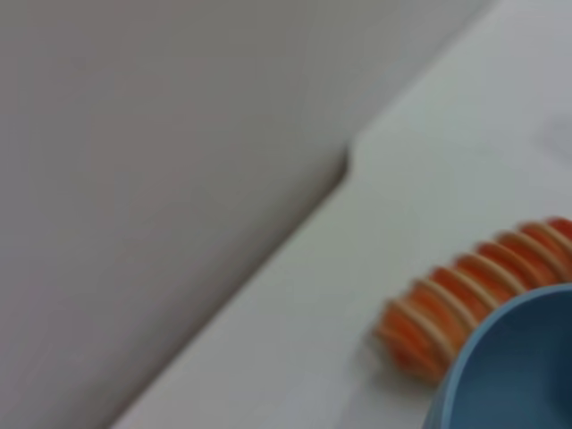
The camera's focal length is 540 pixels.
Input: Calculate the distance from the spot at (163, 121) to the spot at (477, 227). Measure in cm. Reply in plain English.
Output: As the crow flies, the spot at (163, 121) to the spot at (477, 227) is 23.7 cm.
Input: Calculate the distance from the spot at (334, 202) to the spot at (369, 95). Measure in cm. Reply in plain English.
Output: As the crow flies, the spot at (334, 202) to the spot at (369, 95) is 10.7 cm.
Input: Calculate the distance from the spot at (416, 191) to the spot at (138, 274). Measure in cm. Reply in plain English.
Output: As the crow flies, the spot at (416, 191) to the spot at (138, 274) is 22.4 cm.
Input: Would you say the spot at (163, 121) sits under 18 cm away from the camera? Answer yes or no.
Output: no
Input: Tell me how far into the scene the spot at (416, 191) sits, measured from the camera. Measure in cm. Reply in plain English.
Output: From the lens, the spot at (416, 191) is about 42.9 cm away.
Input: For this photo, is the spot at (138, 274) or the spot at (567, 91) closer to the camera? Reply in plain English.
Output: Checking the spot at (138, 274) against the spot at (567, 91), the one with less depth is the spot at (138, 274).
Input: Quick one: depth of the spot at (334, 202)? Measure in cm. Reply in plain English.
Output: The camera sees the spot at (334, 202) at a depth of 43.4 cm.
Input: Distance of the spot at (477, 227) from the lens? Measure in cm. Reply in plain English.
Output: From the lens, the spot at (477, 227) is about 39.6 cm away.
